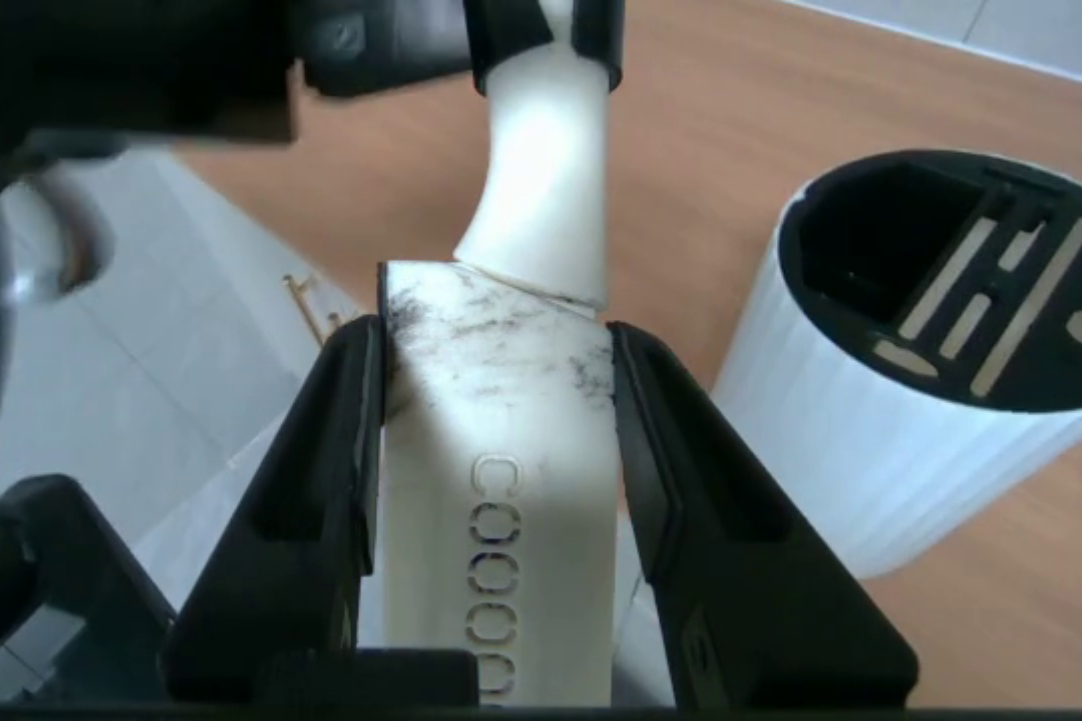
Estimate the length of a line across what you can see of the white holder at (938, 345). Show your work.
True span ≈ 15.6 cm
Opposite edges: (819, 178), (1029, 473)
Apparent span = √((1029 - 819)² + (473 - 178)²) = 362 px
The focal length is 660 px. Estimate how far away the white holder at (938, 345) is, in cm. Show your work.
Distance = focal length · true span / apparent span = 660 · 15.6 / 362 = 28.4 cm
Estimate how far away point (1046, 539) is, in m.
0.401
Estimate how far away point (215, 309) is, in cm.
116.2
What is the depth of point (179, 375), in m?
1.182
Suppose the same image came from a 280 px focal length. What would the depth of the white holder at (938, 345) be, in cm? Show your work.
Distance = focal length · true span / apparent span = 280 · 15.6 / 362 = 12.1 cm
